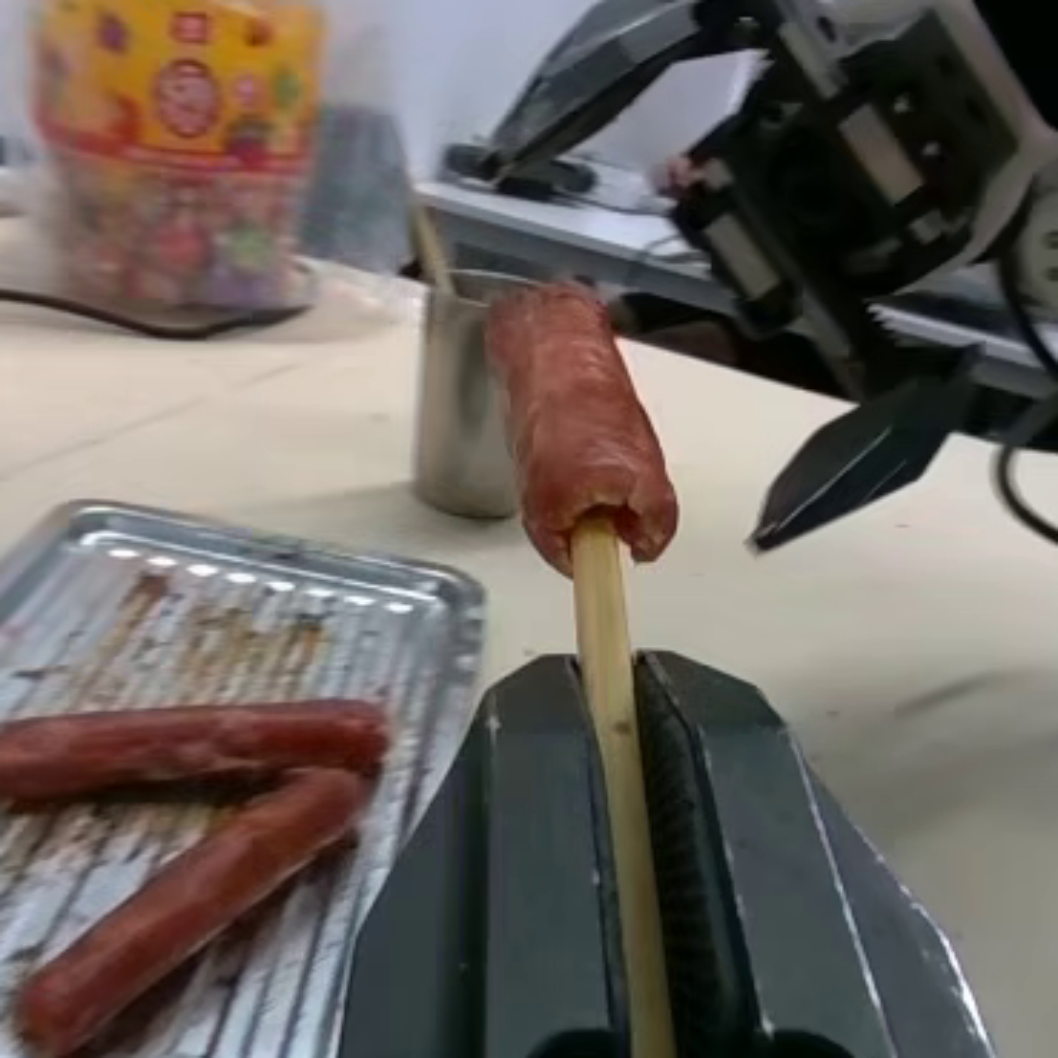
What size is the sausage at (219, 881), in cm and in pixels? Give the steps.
Actual size ~ 8.7 cm
Edges: (22, 1036), (356, 774)
Size in pixels = sqrt((356 - 22)**2 + (1036 - 774)**2) = 424 px
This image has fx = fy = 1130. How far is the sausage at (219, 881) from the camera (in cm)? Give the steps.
Distance from the camera = focal length * actual size / size in pixels = 1130 * 8.7 / 424 = 23.2 cm
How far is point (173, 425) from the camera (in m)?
0.480
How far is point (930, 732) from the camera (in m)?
0.362
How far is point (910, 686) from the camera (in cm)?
38.6
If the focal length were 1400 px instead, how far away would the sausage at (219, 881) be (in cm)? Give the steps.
Distance from the camera = focal length * actual size / size in pixels = 1400 * 8.7 / 424 = 28.7 cm
